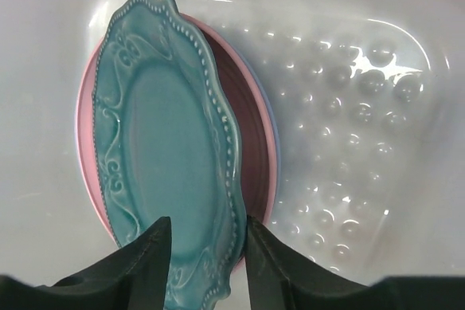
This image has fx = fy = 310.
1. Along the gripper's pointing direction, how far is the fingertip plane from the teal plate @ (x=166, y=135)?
around 6.9cm
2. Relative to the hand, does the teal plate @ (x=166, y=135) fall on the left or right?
left
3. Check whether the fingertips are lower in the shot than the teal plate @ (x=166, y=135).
yes
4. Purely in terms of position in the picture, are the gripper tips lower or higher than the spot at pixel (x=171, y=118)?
lower
